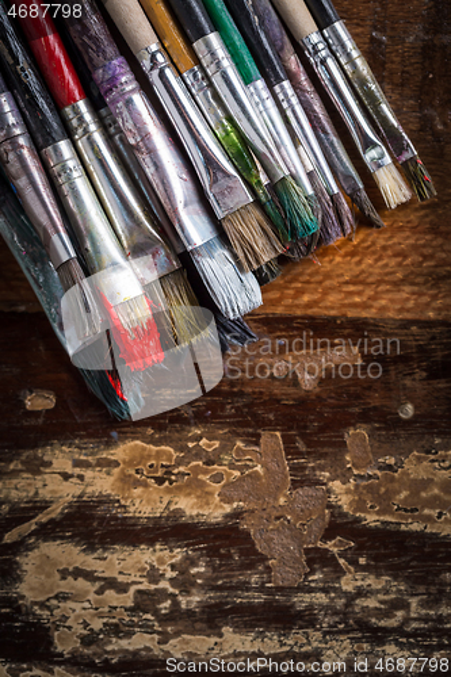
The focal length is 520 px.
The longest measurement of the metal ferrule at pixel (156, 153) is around 1.9 inches.
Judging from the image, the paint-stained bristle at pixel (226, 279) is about 0.8 inches long.
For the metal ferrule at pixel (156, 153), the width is 0.4 inches.
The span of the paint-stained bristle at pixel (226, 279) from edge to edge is 0.4 inches.
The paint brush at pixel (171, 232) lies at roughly 5.1 inches from the camera.
